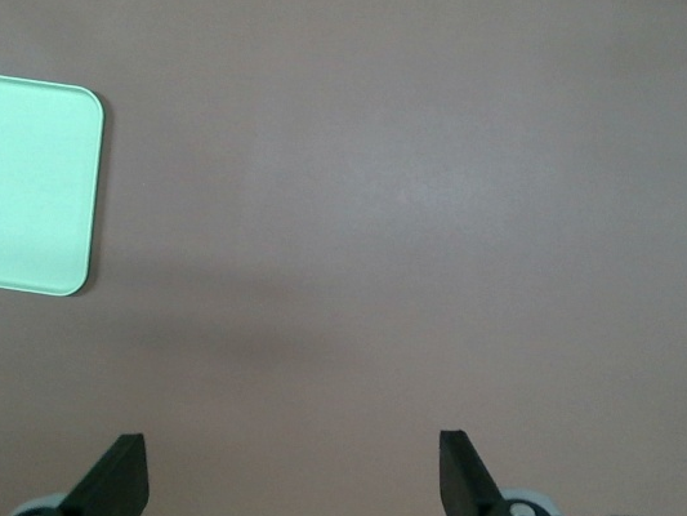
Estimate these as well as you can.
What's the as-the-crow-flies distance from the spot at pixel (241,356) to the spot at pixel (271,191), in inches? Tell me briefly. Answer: From the spot at pixel (241,356) to the spot at pixel (271,191) it is 8.5 inches.
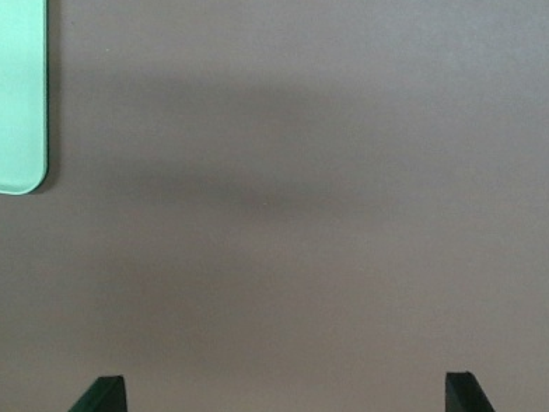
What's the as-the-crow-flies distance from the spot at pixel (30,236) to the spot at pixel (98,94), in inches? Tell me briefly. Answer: From the spot at pixel (30,236) to the spot at pixel (98,94) it is 6.9 inches.
